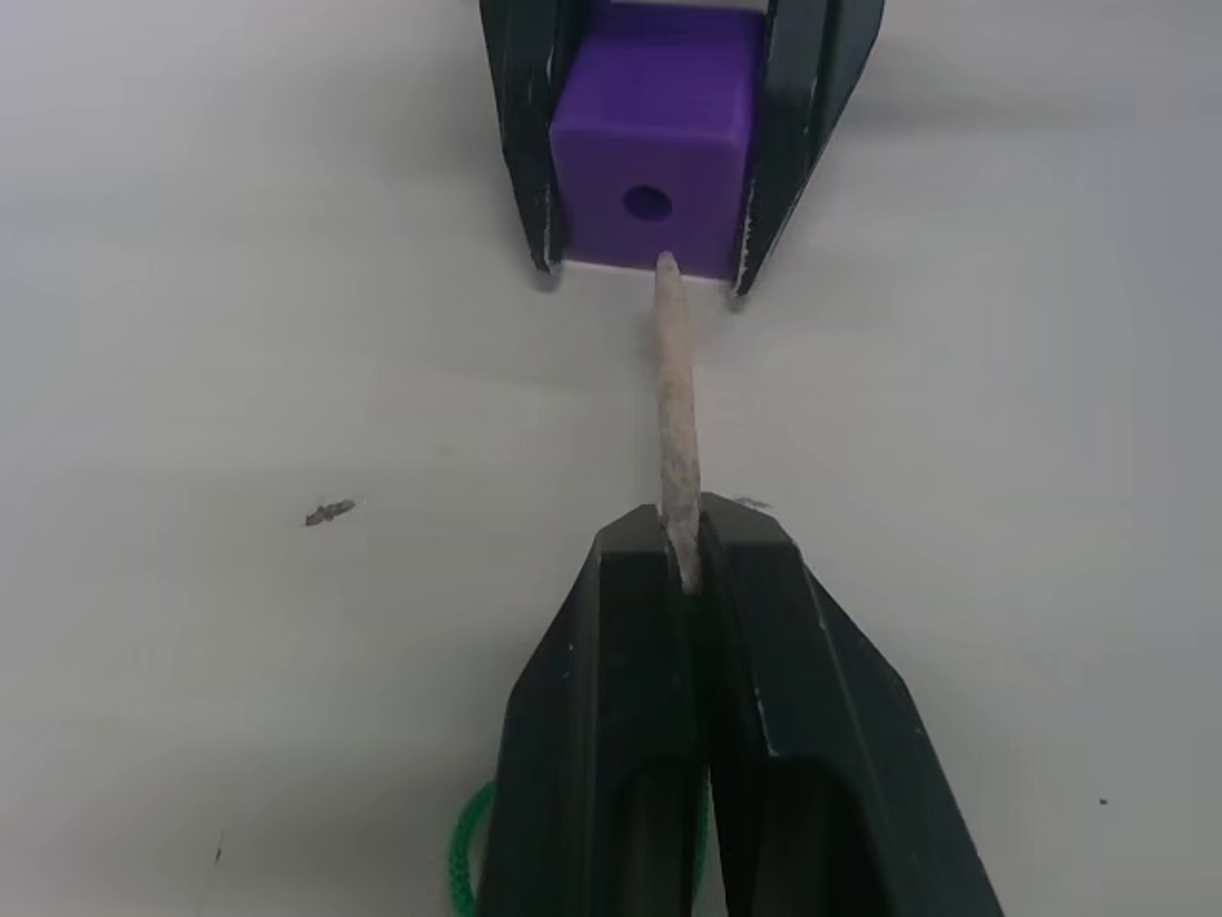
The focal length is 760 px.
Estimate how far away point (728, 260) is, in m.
0.124
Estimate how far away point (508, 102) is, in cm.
11.4
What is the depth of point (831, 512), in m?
0.104
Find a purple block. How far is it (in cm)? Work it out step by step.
Location: (652, 125)
Edge pixels: (553, 124), (746, 146)
Size in pixels = √((746 - 553)² + (146 - 124)²) = 194 px
Real size ≈ 2.8 cm
Depth = focal length × real size / size in pixels = 760 × 2.8 / 194 = 11.0 cm
